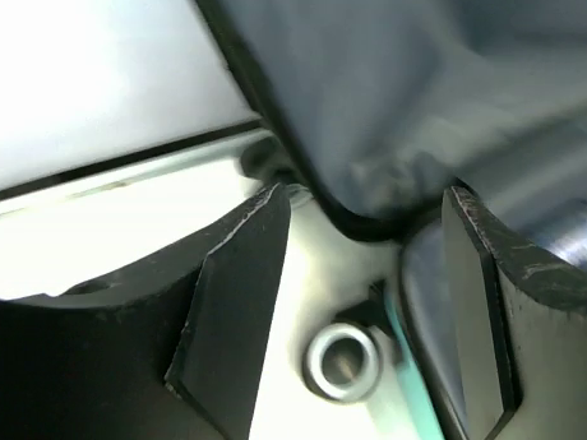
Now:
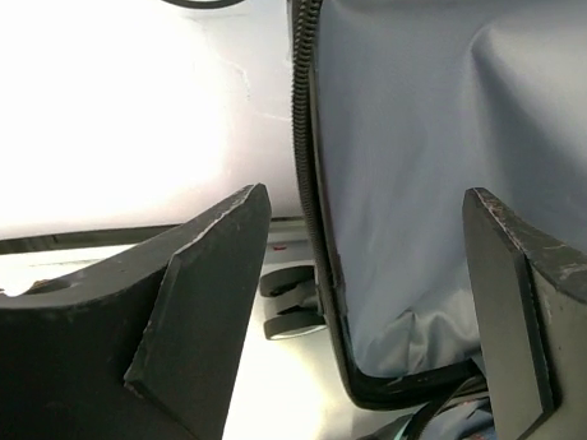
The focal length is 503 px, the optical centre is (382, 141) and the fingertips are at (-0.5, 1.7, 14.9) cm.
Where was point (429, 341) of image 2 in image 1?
[415, 177]
